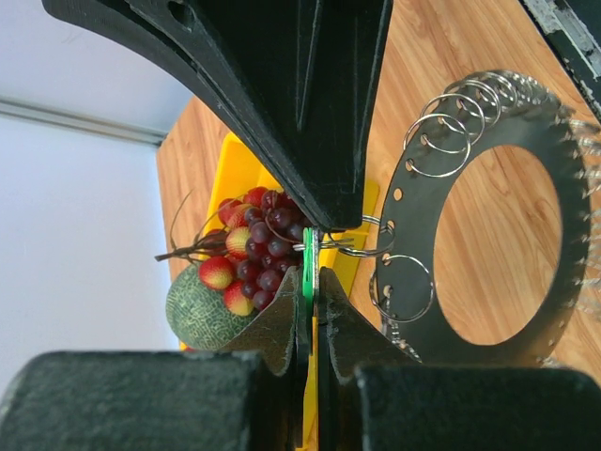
Operator: Estimate depth: the spot at pixel (501, 290). A rough figure will do.
Robot: about 304 millimetres
Operator: Depth of the spot at pixel (62, 31) from the viewer? A rough figure will do.
Robot: about 687 millimetres
Operator: Which of the two, the spot at pixel (471, 52) or the spot at pixel (595, 397), is further from the camera?
Robot: the spot at pixel (471, 52)
Operator: The spot at pixel (70, 101) to the spot at pixel (501, 290), how far? A rough figure will do.
Robot: about 846 millimetres
Operator: Let me know the depth of the spot at pixel (70, 101). A rough figure will do.
Robot: about 814 millimetres
Operator: i need the depth for the spot at pixel (27, 259)
A rough figure will do.
Robot: about 691 millimetres
